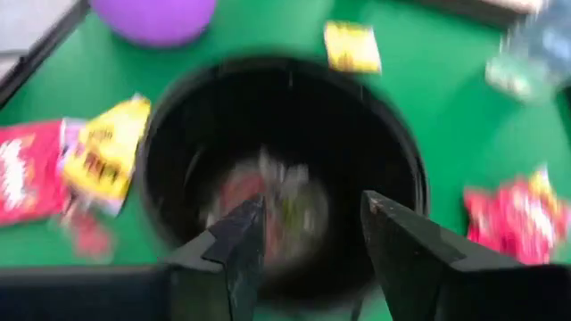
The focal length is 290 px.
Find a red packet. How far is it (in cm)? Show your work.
Position in the image: (32, 193)
Opposite edges: (28, 124), (34, 219)
Size in pixels = sqrt((34 - 28)^2 + (219 - 124)^2) = 95 px
Real size ≈ 8.6 cm
Depth = focal length * real size / size in pixels = 290 * 8.6 / 95 = 26.3 cm
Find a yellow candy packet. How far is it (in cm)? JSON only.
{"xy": [353, 56], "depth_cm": 41.5}
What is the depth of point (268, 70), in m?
0.222
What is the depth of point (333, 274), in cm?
21.8
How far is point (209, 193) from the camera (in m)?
0.276
